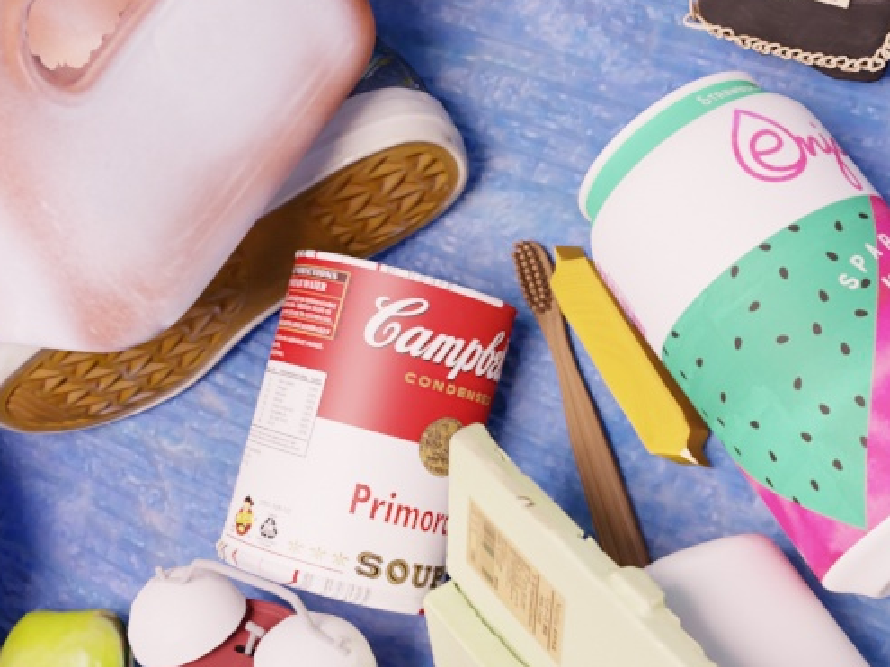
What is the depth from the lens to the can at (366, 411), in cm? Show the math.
Edge pixels: (409, 272), (320, 596)
Real size across the line of sight ≈ 12.5 cm
Apparent size = √((409 - 320)² + (596 - 272)²) = 336 px
Focal length ≈ 1650 px
Distance = focal length × real size / apparent size = 1650 × 12.5 / 336 = 61.4 cm
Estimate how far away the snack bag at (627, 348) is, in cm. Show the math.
Edge pixels: (554, 248), (705, 465)
Real size across the line of sight ≈ 9.7 cm
Apparent size = √((705 - 554)² + (465 - 248)²) = 264 px
Distance = focal length × real size / apparent size = 1650 × 9.7 / 264 = 60.6 cm
